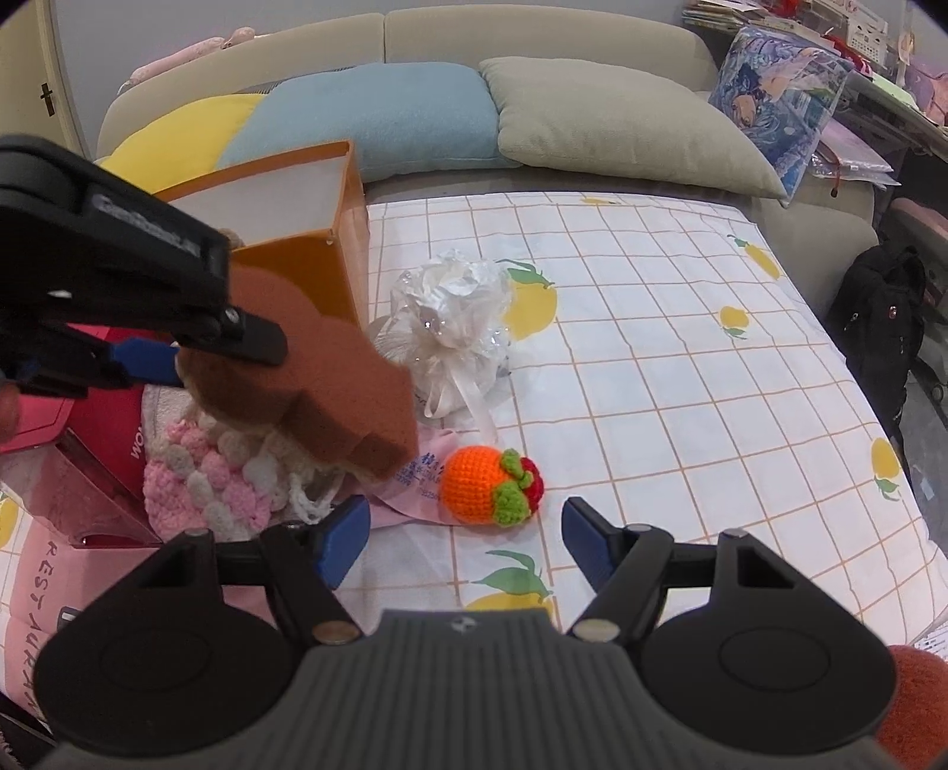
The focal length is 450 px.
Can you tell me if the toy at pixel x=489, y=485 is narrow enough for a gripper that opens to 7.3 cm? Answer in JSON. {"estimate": true}
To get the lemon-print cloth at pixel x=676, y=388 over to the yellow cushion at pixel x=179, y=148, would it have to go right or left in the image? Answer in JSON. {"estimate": "left"}
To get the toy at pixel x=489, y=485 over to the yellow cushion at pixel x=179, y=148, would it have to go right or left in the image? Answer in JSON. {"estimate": "left"}
